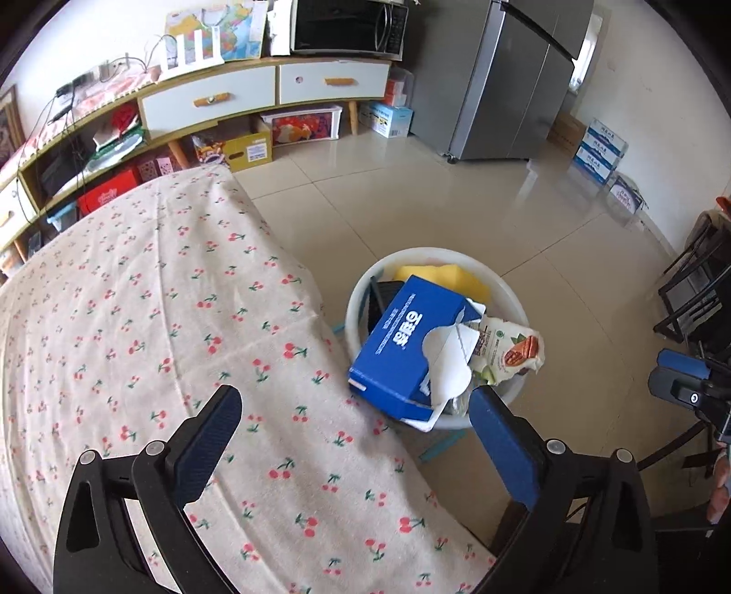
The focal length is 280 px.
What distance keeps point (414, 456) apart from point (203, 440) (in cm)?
34.4

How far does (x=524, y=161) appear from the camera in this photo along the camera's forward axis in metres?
1.40

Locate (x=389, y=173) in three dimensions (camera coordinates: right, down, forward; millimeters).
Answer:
(125, -515, 979)

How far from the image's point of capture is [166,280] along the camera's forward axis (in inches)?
8.88

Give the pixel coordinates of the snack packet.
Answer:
(507,352)

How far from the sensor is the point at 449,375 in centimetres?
18.9

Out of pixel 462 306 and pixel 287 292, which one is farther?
pixel 287 292

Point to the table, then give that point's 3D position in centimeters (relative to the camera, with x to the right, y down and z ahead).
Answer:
(137, 320), at (-20.0, 1.1, 19.9)

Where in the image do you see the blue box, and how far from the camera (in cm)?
(407, 347), 19.3 cm

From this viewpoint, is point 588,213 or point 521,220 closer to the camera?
point 521,220

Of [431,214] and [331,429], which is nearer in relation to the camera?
[331,429]

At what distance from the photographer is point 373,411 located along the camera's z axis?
0.649 feet

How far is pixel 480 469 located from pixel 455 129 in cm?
123.7

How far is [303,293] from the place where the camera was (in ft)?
0.81

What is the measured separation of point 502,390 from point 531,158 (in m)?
1.89

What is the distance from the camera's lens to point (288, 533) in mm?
132

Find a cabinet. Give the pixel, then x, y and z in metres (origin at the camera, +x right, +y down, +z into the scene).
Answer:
[219, 96], at (-0.465, -0.719, 0.664)

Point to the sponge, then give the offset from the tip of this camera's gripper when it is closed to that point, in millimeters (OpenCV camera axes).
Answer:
[452, 279], offset (82, -59, 98)

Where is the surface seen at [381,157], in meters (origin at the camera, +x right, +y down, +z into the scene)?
(0.102, -0.631, 1.051)

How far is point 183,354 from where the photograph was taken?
0.19m

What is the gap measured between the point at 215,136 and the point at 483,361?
44.15 inches

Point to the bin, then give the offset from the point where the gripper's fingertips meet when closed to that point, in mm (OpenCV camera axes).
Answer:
[508, 294], offset (166, -49, 145)

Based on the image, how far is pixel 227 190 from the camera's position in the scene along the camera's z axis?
1.037 feet
